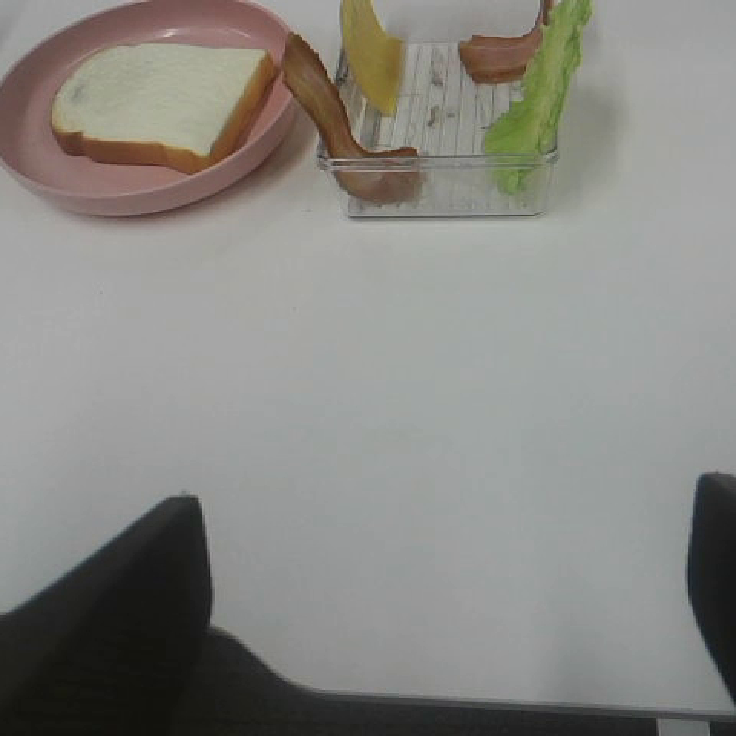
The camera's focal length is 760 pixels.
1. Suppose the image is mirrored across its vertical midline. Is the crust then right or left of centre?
right
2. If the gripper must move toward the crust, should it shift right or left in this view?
left
